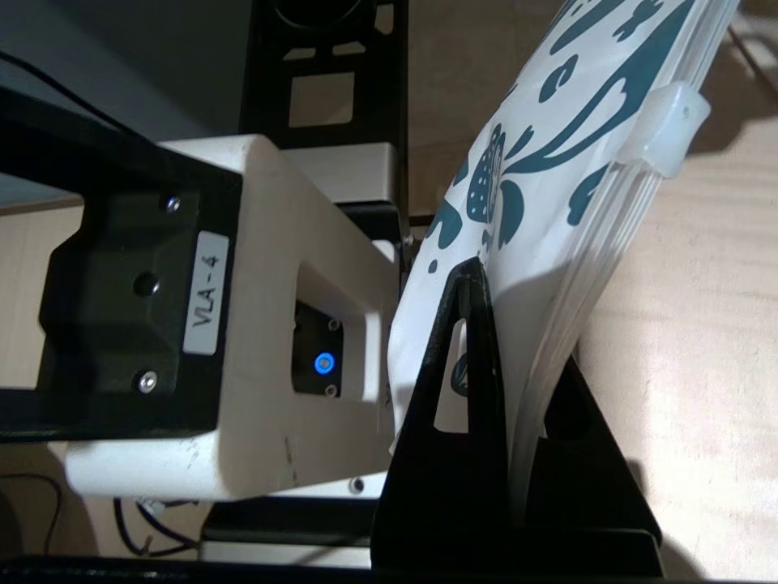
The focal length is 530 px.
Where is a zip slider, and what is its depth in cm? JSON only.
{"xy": [673, 130], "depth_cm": 6.8}
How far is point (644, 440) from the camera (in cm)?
25.9
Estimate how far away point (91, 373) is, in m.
0.162
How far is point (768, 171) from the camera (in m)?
0.274
